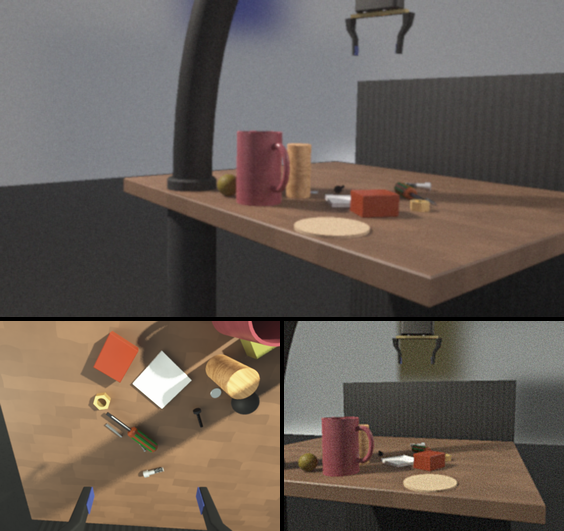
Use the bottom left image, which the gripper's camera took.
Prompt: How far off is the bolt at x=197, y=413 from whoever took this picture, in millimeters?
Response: roughly 346 millimetres

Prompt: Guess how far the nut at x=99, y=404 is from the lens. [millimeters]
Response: roughly 343 millimetres

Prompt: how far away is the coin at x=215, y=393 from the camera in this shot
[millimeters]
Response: roughly 340 millimetres

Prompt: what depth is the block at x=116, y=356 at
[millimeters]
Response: roughly 279 millimetres

